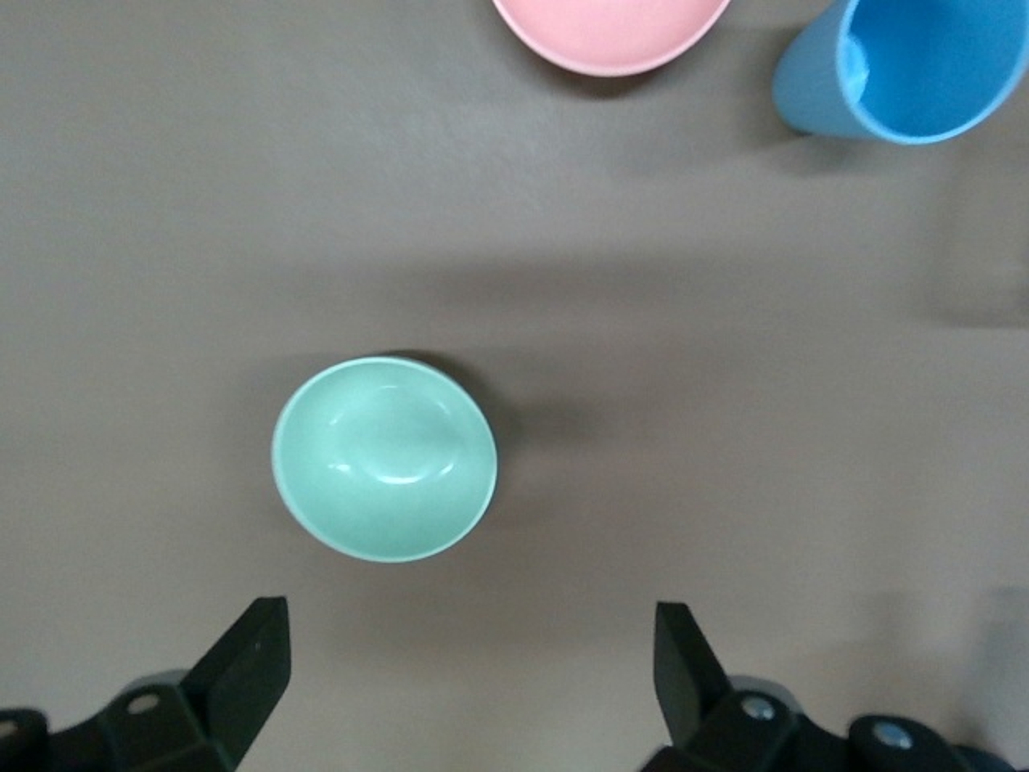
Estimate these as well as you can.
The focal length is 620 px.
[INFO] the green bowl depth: 42.9 cm
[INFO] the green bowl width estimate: 14.0 cm
